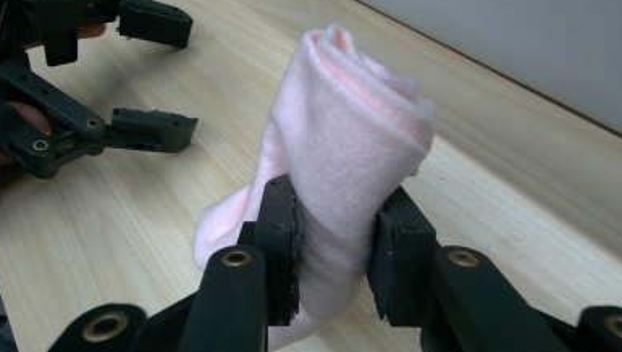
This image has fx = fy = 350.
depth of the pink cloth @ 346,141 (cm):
7.8
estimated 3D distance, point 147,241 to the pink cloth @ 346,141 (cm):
13.8
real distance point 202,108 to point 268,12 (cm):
7.8
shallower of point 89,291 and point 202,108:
point 89,291
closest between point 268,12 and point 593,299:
point 593,299
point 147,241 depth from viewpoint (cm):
17.4
